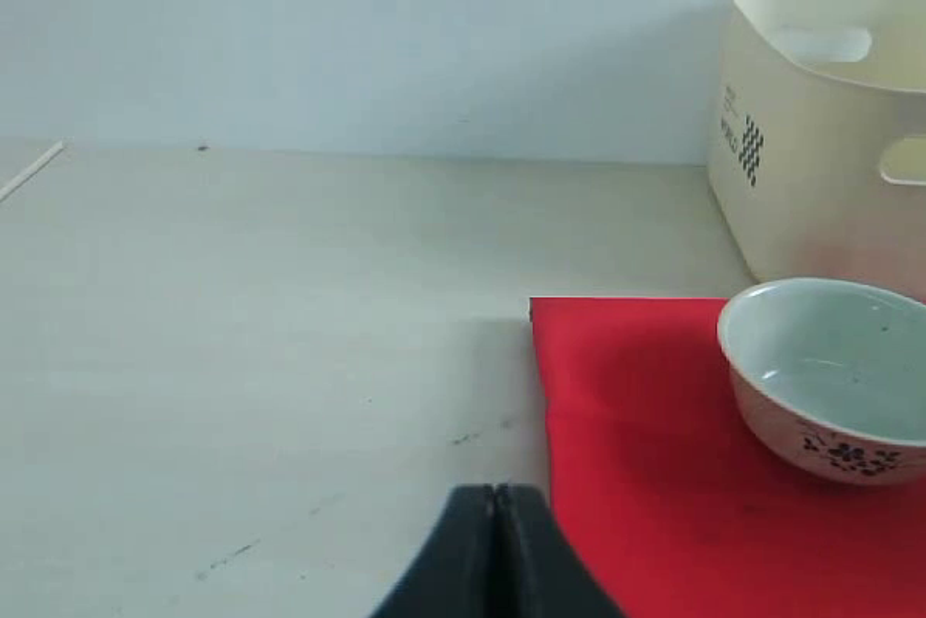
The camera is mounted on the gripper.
Query: In this gripper-camera shot, is the red cloth at (x=827, y=604) positioned within 0.5m of the fingertips, measured point to point? Write 1 for yes and 0 for no.
Result: 1
Query: What's the sideways direction that gets the gripper in line with the bowl at (x=861, y=386)?
Result: right
Query: To get the bowl at (x=861, y=386) to the red cloth at (x=827, y=604), which way does it have to go in the frame: down or up?
Result: down
Query: Would the fingertips undershoot the level of the bowl at (x=861, y=386) were the gripper moved 0.1m forward along its axis? Write 1 for yes and 0 for no.
Result: 1
